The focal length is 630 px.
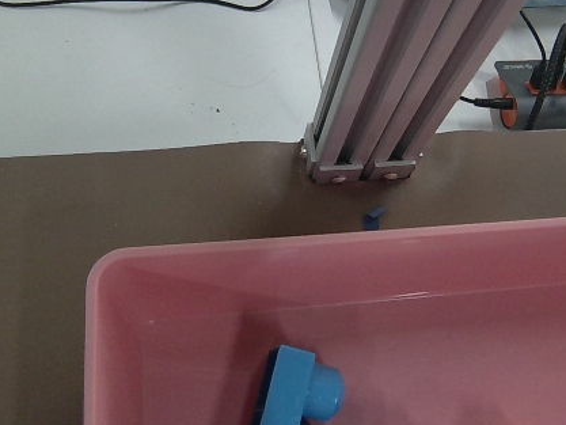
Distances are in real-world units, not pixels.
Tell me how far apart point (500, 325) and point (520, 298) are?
22mm

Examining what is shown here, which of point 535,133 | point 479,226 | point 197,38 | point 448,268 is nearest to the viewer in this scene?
point 479,226

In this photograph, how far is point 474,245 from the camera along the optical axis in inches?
11.52

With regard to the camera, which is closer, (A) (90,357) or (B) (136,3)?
(A) (90,357)

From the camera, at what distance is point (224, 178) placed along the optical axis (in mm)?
382

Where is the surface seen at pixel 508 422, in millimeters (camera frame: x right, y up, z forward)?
(125, -116, 350)

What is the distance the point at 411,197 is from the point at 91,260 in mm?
192

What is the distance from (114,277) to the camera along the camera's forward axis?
269 millimetres

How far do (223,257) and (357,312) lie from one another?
0.393 ft

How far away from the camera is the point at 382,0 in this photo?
0.228 meters

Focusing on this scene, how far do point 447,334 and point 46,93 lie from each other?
1.185 feet

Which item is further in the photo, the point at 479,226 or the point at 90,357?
the point at 479,226

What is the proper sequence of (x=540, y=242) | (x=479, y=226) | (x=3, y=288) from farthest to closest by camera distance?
(x=3, y=288) > (x=540, y=242) > (x=479, y=226)

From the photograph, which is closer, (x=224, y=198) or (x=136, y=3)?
(x=224, y=198)

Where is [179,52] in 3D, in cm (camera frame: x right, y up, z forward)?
(-8.8, 13.7, 53.7)

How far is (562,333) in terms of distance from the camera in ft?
1.216

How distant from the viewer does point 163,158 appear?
15.12 inches

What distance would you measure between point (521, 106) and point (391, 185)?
0.191 m

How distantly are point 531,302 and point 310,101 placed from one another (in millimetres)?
250

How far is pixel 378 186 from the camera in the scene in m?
0.389

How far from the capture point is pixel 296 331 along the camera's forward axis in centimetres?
35.7

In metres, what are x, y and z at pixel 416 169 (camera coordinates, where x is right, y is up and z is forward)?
(0.084, 0.027, 0.396)

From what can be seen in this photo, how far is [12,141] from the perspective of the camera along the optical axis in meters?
0.498
